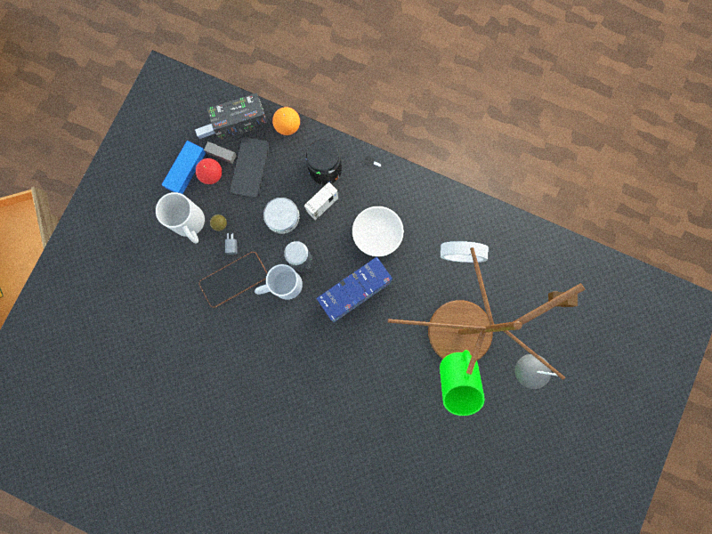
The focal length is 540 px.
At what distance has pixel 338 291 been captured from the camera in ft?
3.977

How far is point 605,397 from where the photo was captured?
4.167ft

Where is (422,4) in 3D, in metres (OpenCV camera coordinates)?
(0.279, -1.106, 2.263)

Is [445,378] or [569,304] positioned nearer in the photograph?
[569,304]

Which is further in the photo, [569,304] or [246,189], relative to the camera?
[246,189]

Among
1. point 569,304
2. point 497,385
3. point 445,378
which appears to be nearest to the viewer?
point 569,304

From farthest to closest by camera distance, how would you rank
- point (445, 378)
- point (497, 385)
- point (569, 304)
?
point (497, 385) → point (445, 378) → point (569, 304)

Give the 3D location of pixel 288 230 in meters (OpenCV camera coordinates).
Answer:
(-0.164, -0.088, 1.316)

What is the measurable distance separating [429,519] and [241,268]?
2.407 feet

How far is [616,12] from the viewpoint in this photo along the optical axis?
2250 mm

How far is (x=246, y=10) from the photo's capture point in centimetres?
226.6

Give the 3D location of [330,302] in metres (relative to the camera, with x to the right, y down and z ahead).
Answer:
(-0.057, 0.079, 1.209)

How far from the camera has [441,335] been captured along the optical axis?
1.280m

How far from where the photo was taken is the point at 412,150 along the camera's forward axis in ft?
7.128

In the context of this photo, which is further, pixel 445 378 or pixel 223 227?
pixel 223 227

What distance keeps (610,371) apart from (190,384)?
1.000 meters

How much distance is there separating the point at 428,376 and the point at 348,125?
1252 millimetres

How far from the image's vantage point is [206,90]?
1388mm

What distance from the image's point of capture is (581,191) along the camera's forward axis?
2142 millimetres

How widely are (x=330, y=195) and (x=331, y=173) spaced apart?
2.05 inches

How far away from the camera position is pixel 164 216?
1280 millimetres

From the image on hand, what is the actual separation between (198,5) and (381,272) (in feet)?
5.562

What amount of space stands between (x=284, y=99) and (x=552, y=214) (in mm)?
1177
